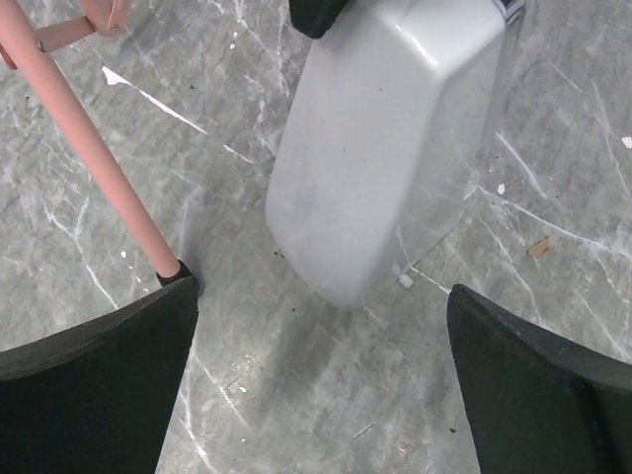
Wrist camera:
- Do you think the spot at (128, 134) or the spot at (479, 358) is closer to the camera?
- the spot at (479, 358)
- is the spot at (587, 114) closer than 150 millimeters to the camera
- no
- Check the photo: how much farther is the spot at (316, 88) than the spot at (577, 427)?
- ~67 millimeters
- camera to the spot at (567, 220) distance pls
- ~288 millimeters
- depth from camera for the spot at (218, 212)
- ~296 millimeters
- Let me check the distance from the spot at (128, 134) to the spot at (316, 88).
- ~225 millimeters
